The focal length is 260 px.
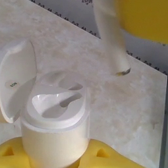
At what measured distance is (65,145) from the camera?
0.07 m

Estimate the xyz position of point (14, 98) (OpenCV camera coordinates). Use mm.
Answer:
(-21, 5, 79)

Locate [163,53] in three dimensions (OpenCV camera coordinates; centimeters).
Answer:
(21.6, -8.4, 73.4)

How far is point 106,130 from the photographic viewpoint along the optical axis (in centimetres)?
44.9

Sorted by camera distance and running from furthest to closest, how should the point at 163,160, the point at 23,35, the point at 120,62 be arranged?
the point at 23,35 → the point at 163,160 → the point at 120,62

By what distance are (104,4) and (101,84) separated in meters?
0.48

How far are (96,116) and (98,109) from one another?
19 millimetres

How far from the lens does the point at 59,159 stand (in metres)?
0.08

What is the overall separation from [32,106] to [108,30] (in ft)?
0.10

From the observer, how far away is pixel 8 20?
0.57 meters

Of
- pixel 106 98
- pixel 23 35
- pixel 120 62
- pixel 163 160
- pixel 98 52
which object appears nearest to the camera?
pixel 120 62

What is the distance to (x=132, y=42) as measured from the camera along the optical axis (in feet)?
2.44

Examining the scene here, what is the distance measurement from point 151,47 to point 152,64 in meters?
0.05

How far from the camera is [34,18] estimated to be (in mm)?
627

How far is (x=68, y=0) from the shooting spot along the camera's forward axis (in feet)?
2.41

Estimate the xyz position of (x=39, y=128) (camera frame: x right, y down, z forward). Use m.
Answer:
(-0.012, 0.012, 0.072)

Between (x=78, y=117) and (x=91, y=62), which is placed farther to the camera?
(x=91, y=62)

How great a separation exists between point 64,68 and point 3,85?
0.46 m

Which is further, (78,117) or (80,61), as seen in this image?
(80,61)

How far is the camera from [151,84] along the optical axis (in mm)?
617

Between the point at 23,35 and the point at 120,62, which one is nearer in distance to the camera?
the point at 120,62

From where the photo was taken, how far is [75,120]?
0.07 meters
